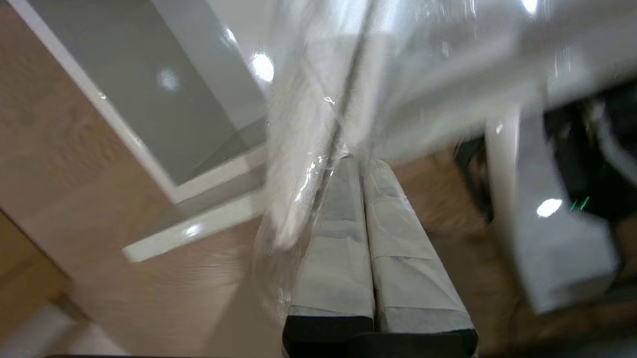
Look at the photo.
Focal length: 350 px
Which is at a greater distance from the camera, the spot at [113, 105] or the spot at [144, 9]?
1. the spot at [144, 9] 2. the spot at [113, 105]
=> 1
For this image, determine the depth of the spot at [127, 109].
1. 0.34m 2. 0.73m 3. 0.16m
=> 1
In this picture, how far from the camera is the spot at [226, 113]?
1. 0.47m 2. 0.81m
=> 1
